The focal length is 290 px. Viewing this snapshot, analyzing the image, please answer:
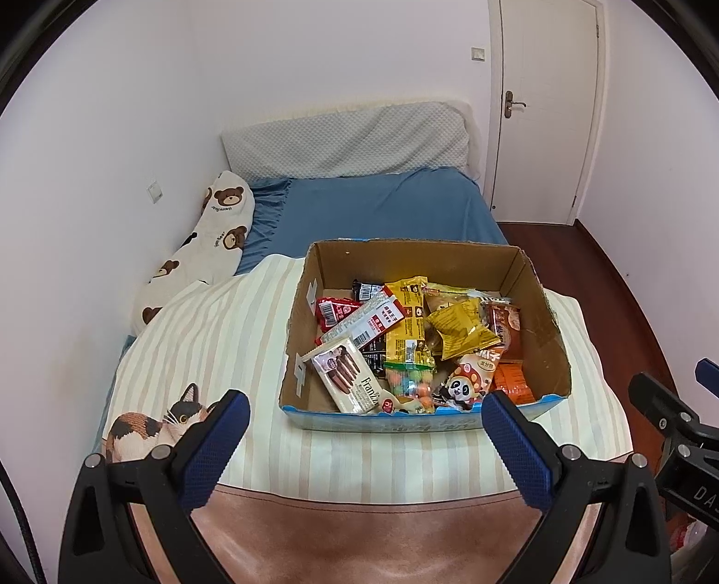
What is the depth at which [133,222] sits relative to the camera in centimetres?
81.2

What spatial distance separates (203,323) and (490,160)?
185.2 centimetres

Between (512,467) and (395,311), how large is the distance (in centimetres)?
30.0

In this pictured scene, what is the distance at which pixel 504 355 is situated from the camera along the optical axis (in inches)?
14.09

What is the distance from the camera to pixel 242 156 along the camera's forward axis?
58.12 inches

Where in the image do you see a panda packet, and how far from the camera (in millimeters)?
(471, 380), 331 millimeters

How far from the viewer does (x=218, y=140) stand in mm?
1367

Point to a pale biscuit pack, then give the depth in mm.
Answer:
(346,378), 331 mm

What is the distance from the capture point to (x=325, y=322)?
1.353 ft

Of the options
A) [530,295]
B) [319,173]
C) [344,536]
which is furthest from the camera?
[319,173]

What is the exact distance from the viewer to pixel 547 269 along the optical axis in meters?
1.532

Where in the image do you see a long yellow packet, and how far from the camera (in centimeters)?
(408, 318), 38.9 centimeters

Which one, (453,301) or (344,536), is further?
(453,301)

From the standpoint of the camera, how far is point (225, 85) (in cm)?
118.0

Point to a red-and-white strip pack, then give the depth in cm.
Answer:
[367,320], 38.1 cm

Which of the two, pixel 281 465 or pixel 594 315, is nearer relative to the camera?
pixel 281 465

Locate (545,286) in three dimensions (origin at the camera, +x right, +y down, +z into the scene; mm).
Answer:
(1118, -42, 1440)

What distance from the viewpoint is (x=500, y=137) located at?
4.719 ft

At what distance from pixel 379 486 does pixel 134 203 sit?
1200mm

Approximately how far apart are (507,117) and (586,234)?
112.4cm

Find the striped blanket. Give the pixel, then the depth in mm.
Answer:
(214, 337), 414 mm

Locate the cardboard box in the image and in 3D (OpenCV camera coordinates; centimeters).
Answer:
[533,290], at (26.1, -0.4, 36.7)

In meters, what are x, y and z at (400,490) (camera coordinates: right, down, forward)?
(0.050, 0.241, 0.279)
